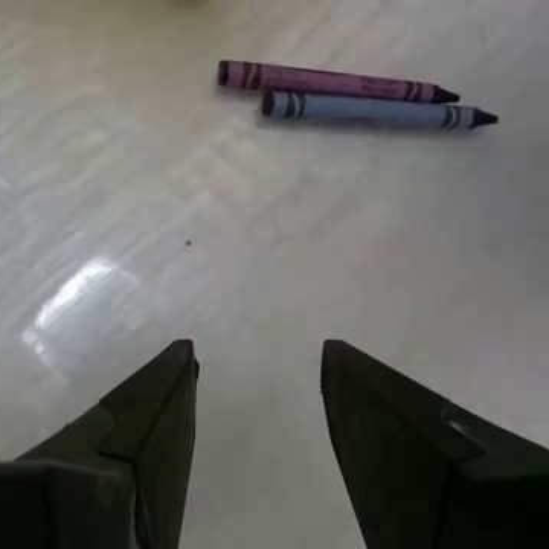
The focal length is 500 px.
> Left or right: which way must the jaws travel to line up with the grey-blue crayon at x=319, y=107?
Confirmed: right.
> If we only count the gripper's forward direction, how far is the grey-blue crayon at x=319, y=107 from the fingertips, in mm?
86 mm along the approach axis.
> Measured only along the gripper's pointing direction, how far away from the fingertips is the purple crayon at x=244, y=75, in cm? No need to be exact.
9 cm in the pointing direction.
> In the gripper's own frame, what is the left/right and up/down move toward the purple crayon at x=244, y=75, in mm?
Go 1 mm right and 63 mm up.
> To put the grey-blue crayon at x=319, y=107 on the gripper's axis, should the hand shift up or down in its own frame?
Move up.
